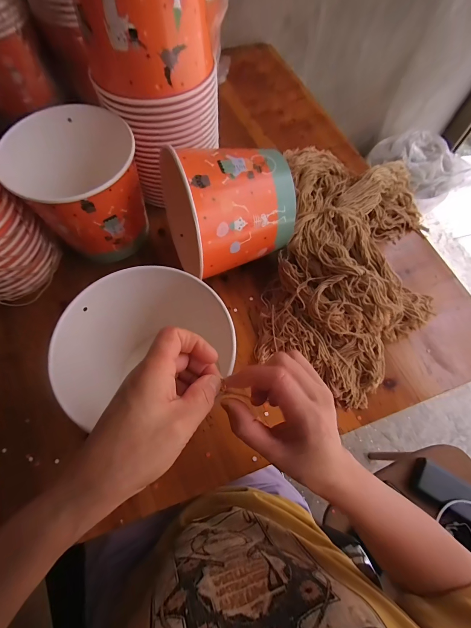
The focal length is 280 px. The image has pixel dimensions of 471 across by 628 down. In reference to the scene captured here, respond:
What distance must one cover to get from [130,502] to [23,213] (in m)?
0.393

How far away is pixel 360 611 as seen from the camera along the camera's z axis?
0.190m

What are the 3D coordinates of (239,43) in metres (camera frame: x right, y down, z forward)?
(0.008, -0.636, 0.736)

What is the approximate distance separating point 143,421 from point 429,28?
1.266m

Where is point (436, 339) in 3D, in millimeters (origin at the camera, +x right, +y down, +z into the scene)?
(279, 39, 394)

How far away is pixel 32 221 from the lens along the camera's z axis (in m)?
0.390

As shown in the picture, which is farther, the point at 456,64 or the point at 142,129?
the point at 456,64

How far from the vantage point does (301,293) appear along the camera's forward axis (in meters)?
0.375

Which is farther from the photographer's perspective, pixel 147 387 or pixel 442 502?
pixel 442 502

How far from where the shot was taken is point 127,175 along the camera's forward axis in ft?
1.162

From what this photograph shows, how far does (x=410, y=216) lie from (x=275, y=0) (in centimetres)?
61.7

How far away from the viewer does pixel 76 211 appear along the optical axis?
336 mm

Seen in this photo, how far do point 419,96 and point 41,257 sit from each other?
50.45 inches

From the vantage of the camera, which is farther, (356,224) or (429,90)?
(429,90)

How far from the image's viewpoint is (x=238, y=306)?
41.3cm

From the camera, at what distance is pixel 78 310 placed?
268 millimetres

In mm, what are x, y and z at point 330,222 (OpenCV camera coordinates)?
(131, -123, 405)

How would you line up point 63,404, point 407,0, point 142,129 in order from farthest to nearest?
1. point 407,0
2. point 142,129
3. point 63,404

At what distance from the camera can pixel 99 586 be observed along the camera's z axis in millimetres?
361

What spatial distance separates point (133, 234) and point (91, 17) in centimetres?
21.7

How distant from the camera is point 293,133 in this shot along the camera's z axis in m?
0.588

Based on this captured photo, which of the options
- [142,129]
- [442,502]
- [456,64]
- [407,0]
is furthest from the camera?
[456,64]

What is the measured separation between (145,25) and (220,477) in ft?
1.625
